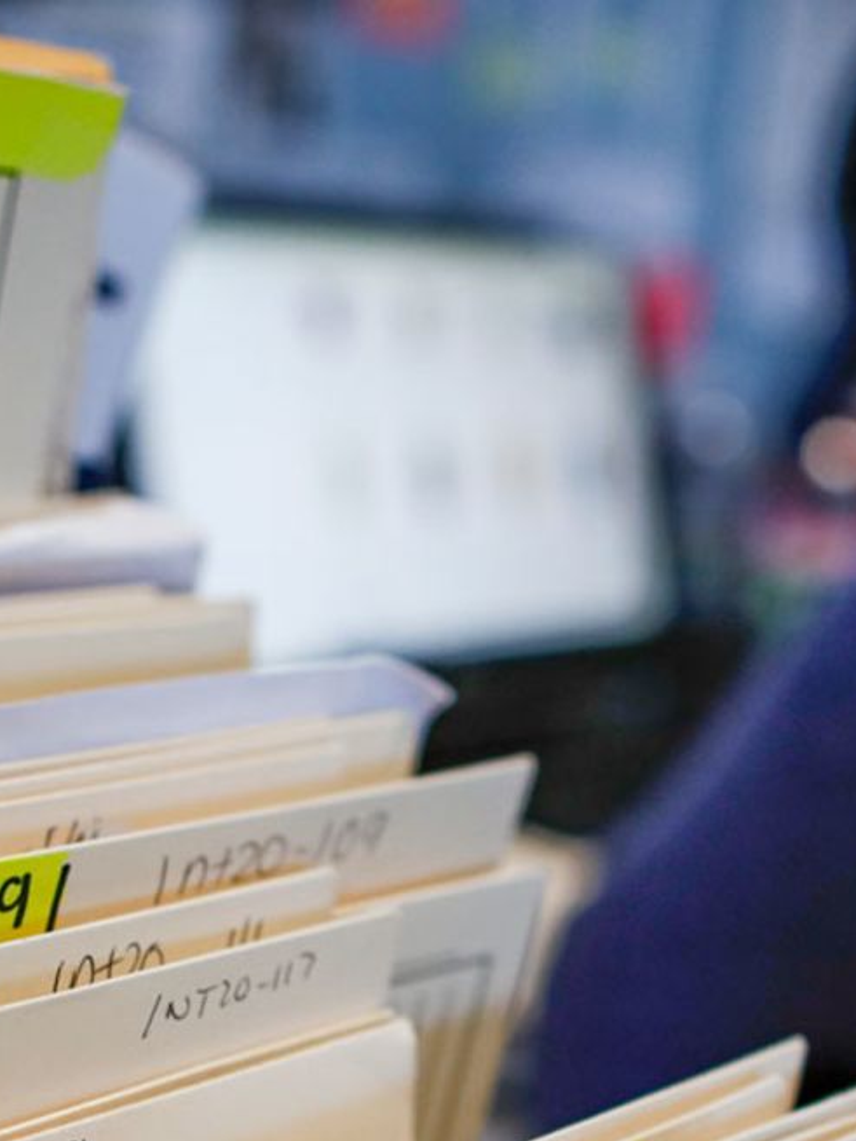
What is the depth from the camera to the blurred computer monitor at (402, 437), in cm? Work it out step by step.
Edge pixels: (131, 434), (653, 434)
Real size across the line of sight ≈ 21.5 cm
Size in the image = 653 - 131 = 522 px
Focal length ≈ 6150 px
Distance from the camera = focal length * real size / size in the image = 6150 * 21.5 / 522 = 253.3 cm
